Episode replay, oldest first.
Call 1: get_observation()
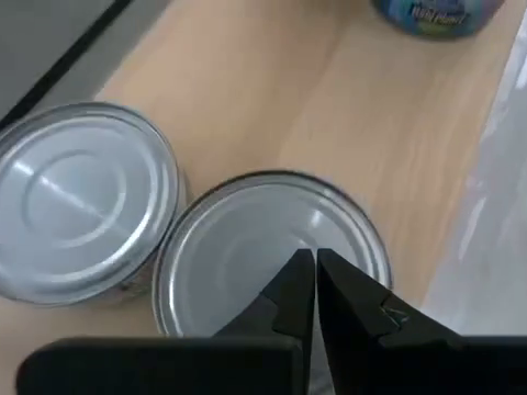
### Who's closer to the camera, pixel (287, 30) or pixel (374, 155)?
It's pixel (374, 155).

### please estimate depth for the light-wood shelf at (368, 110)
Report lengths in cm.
Roughly 17.7 centimetres from the viewpoint.

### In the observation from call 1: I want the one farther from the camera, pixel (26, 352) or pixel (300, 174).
My answer is pixel (26, 352).

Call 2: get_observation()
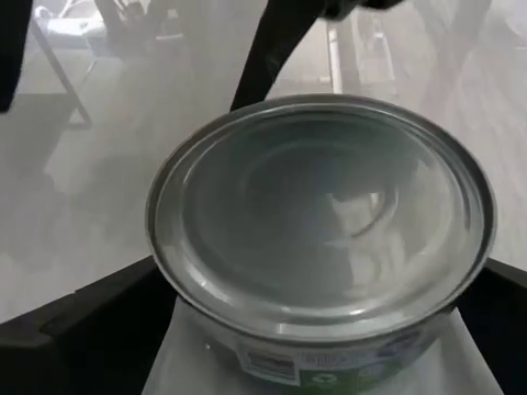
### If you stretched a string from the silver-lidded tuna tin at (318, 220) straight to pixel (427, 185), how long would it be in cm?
Straight line: 3.0 centimetres.

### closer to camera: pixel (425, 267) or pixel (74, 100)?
Pixel (425, 267) is closest.

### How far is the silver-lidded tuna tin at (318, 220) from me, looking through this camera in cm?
8.5 centimetres.

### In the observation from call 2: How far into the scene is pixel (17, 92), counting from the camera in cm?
Depth: 18.9 centimetres.

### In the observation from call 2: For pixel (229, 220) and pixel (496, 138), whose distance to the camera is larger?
Pixel (496, 138) is deeper.

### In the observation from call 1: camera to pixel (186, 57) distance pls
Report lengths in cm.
Looks like 19.4 centimetres.

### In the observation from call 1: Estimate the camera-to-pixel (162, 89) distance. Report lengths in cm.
About 18.8 centimetres from the camera.

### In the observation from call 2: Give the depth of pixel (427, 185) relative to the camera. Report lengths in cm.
8.8 centimetres.

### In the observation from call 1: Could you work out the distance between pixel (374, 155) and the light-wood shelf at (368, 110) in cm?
About 2.5 centimetres.

